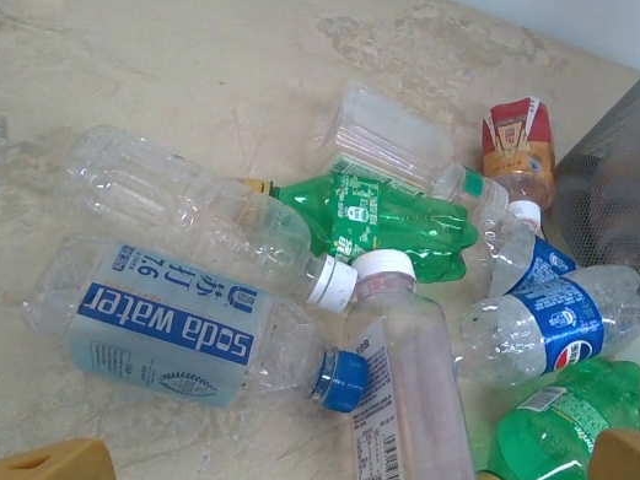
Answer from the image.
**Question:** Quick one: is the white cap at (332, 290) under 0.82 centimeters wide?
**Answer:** no

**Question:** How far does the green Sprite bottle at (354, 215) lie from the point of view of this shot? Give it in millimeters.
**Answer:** About 312 millimeters from the camera.

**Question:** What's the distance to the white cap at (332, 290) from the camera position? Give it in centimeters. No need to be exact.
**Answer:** Somewhere near 27 centimeters.

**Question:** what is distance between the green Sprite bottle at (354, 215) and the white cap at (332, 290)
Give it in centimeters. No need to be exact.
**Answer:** Close to 6 centimeters.

